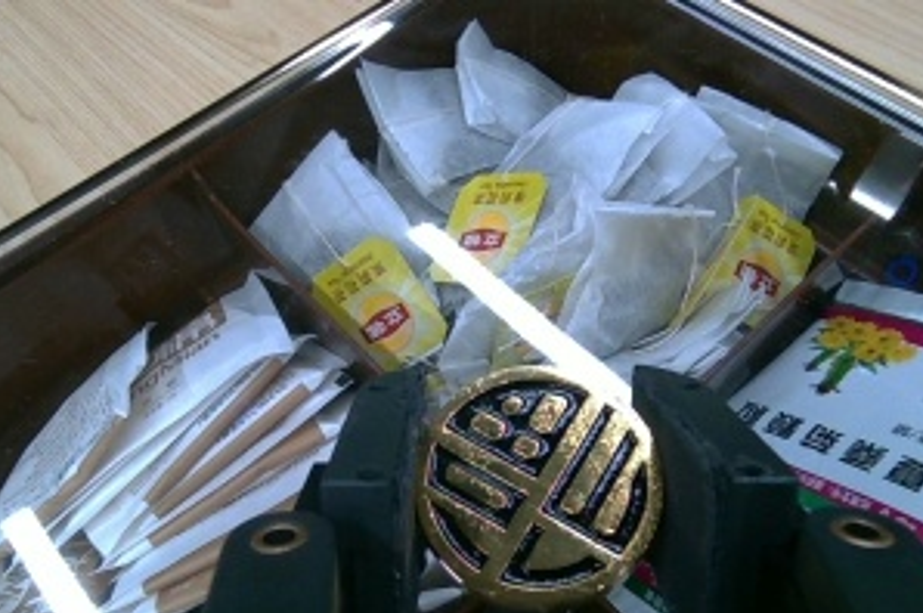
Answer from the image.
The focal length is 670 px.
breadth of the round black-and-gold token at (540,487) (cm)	3.1
